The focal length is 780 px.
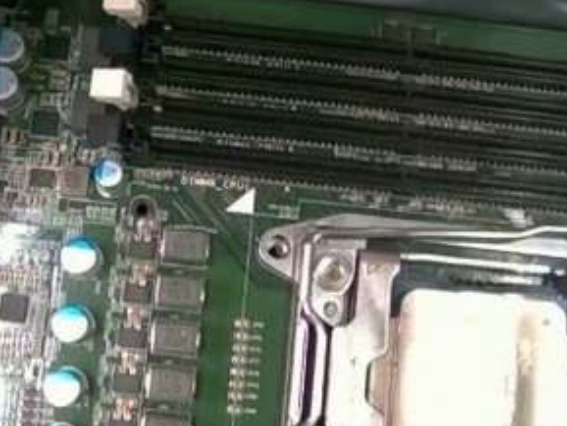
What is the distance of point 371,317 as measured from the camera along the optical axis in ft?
0.581

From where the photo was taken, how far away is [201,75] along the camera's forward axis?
0.186 m

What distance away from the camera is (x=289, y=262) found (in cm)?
18.2

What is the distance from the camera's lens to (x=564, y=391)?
7.03 inches

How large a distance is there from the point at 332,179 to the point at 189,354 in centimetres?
5.3

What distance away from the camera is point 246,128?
186 millimetres

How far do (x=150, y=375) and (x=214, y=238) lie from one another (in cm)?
3.5

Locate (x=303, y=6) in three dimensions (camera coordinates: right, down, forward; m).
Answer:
(0.005, -0.051, 0.196)

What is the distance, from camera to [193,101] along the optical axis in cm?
18.5

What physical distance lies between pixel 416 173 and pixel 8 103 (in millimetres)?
98

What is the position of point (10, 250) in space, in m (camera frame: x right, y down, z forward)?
(-0.064, 0.009, 0.177)

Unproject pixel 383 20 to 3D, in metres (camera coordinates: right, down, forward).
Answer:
(0.025, -0.048, 0.197)

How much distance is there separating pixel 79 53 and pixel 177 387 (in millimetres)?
83

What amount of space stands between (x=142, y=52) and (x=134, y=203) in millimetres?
35

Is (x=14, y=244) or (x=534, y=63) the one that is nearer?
(x=14, y=244)

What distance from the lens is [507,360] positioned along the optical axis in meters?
0.178

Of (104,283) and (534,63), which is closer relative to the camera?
(104,283)

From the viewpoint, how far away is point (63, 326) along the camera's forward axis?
167 mm

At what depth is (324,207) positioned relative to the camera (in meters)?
0.188

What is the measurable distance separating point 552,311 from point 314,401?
58mm
